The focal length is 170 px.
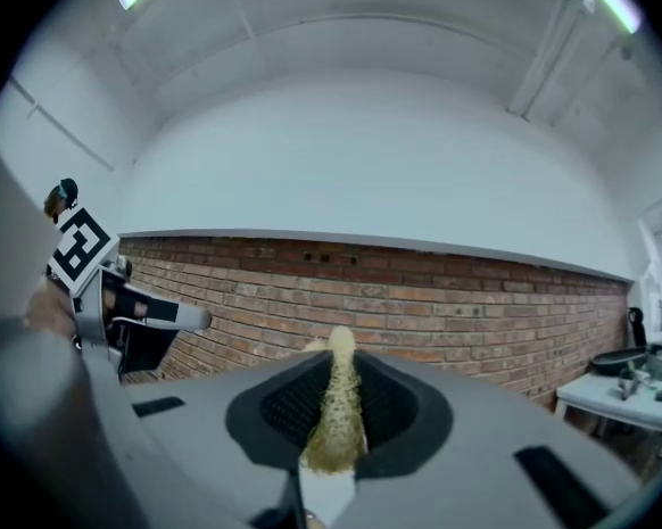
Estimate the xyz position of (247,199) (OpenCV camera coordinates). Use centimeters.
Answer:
(-36.7, -28.1, 69.3)

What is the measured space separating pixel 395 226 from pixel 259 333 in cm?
67.5

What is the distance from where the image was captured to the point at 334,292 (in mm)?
672

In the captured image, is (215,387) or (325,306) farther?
(325,306)

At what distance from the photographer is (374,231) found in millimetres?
570

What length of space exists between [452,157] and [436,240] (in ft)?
1.553

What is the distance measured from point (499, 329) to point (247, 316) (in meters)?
1.101

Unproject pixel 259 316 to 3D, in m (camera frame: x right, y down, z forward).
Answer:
(-0.301, 0.219, 0.688)

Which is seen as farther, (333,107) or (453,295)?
(333,107)

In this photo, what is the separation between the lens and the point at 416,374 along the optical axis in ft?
0.223

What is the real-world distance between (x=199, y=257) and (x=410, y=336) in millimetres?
1085

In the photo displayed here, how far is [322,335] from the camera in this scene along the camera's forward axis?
24.96 inches

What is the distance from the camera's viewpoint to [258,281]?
73.1 centimetres

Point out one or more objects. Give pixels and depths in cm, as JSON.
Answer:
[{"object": "sponge", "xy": [338, 408], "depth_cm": 8.7}]

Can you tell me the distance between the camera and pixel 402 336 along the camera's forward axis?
590mm

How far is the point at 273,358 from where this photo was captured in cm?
63.1

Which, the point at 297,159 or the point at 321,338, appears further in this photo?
the point at 297,159

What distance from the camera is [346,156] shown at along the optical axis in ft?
2.243
